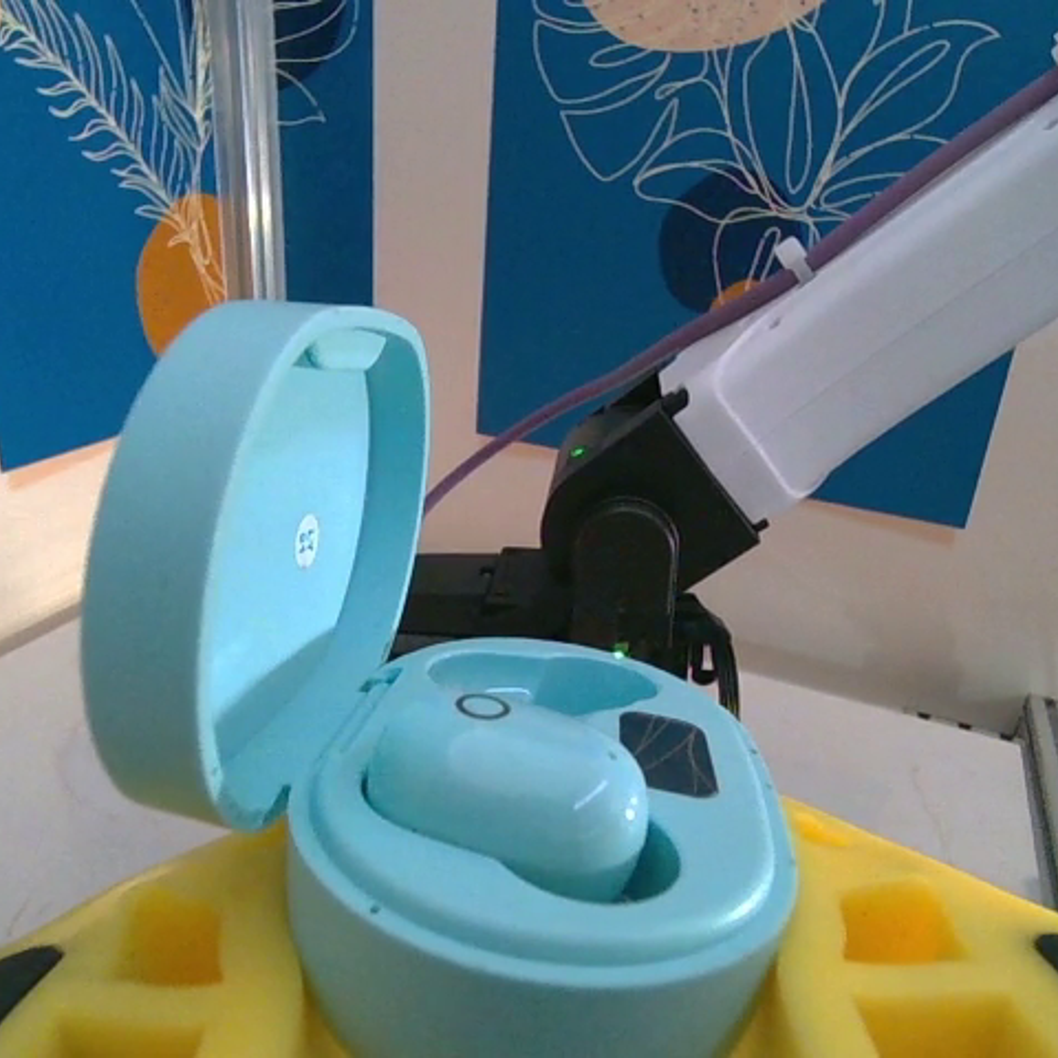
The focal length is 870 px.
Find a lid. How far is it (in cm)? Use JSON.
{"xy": [201, 549], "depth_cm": 7.6}
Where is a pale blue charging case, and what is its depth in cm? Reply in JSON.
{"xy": [391, 931], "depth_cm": 6.3}
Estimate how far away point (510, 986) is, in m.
0.06
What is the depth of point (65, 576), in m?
0.71
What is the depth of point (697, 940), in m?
0.06
